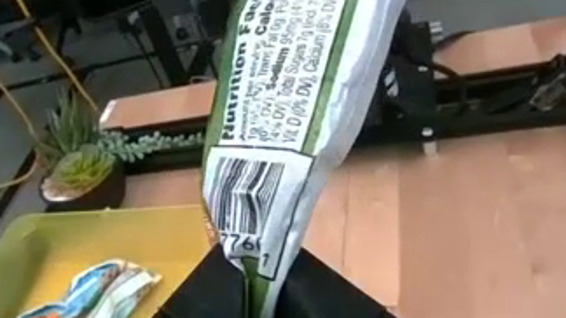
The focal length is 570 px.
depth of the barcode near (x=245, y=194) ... 92 millimetres.
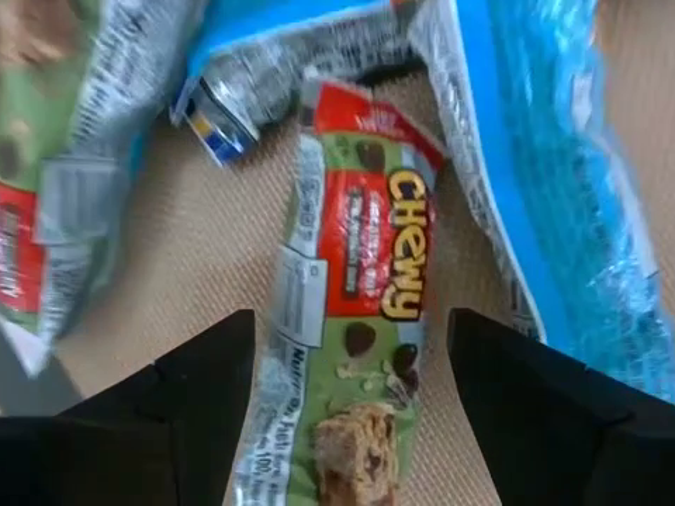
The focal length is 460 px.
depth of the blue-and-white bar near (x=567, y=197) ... 93 millimetres.
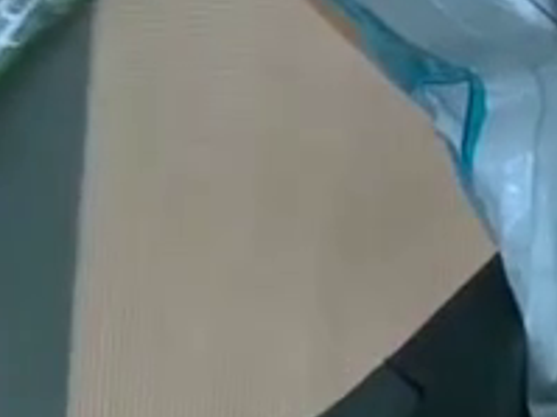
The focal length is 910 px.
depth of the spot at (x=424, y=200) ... 221 millimetres.
